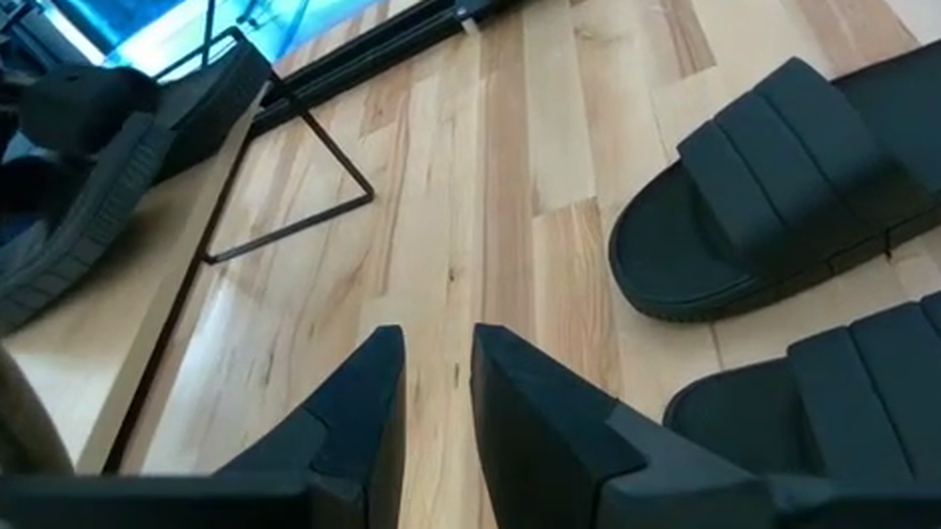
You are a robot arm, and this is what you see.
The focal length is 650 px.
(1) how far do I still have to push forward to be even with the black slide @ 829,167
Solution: 6.2 inches.
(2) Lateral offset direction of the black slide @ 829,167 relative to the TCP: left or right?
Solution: Right.
